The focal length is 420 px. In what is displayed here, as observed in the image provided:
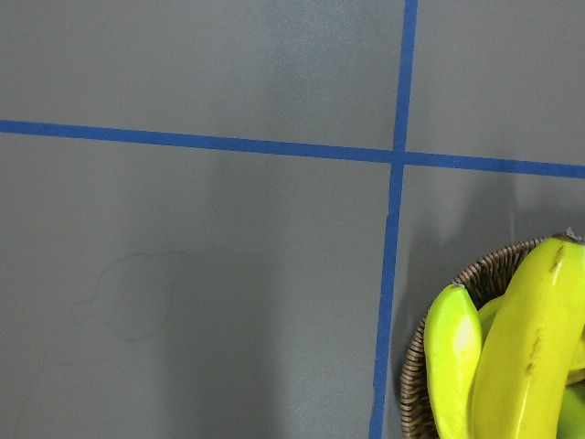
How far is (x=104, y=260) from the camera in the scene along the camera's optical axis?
339 millimetres

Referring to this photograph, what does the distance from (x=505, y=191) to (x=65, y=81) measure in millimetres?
364

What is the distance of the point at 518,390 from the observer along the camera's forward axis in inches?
8.96

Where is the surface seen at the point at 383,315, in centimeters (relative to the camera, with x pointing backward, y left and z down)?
(-33.3, -7.2, 7.7)

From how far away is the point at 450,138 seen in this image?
334 millimetres

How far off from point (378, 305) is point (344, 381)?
2.62 inches

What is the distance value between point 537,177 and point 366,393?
0.713 feet

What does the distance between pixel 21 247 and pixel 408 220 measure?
31.2cm

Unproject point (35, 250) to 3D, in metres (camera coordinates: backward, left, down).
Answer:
(-0.340, 0.208, 0.026)

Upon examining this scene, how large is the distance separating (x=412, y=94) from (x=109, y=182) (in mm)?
253

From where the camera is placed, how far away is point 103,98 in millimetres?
341

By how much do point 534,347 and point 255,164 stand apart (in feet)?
0.738

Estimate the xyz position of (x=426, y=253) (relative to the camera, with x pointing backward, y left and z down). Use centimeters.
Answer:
(-33.3, -10.6, 2.8)

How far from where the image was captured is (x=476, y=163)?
33.3 centimetres

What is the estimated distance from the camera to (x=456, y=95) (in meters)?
0.335

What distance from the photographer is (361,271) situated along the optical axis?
334mm

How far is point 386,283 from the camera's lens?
334 millimetres

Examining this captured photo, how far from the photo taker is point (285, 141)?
0.337 m
